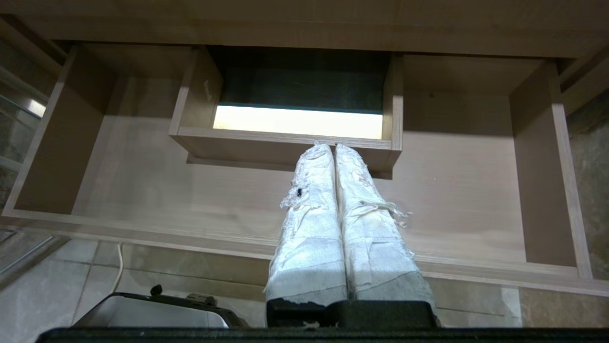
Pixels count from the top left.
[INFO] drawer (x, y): [190, 190]
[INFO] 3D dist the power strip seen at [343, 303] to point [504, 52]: no power strip visible
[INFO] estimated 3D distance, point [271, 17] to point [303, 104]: 26.7 cm
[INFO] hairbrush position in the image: not in the image
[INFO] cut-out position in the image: [285, 138]
